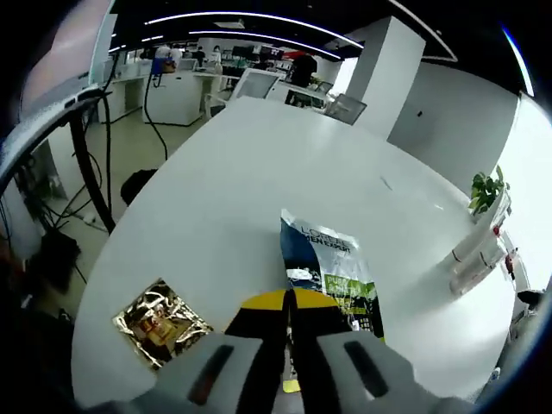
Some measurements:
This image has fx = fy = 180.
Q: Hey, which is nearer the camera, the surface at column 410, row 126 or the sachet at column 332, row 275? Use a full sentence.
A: The nearer to the camera, of the surface at column 410, row 126 and the sachet at column 332, row 275, is the sachet at column 332, row 275.
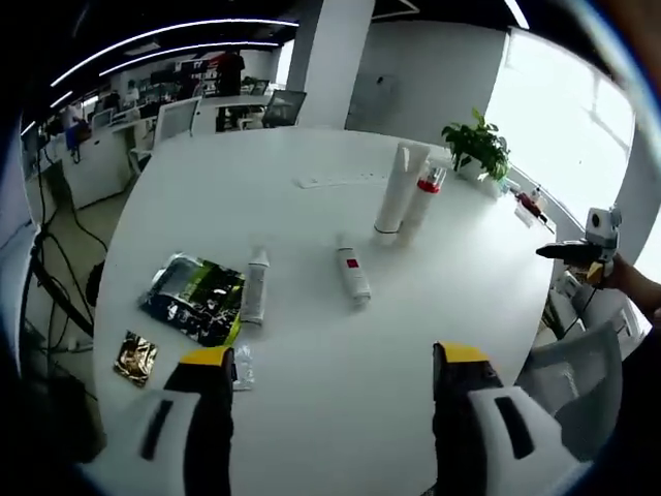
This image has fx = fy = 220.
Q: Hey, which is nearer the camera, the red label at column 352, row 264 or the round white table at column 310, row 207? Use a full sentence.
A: The nearer to the camera, of the red label at column 352, row 264 and the round white table at column 310, row 207, is the red label.
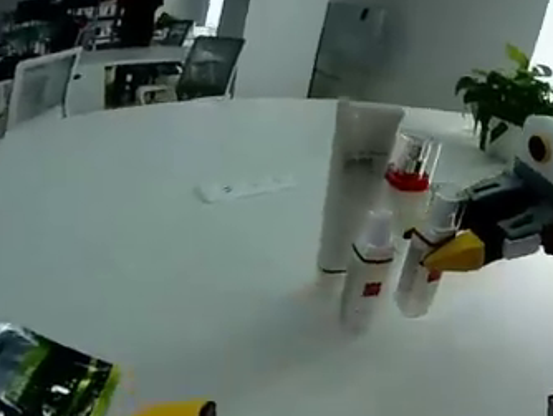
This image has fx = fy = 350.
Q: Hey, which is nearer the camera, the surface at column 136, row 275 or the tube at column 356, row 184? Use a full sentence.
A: The nearer to the camera, of the surface at column 136, row 275 and the tube at column 356, row 184, is the tube at column 356, row 184.
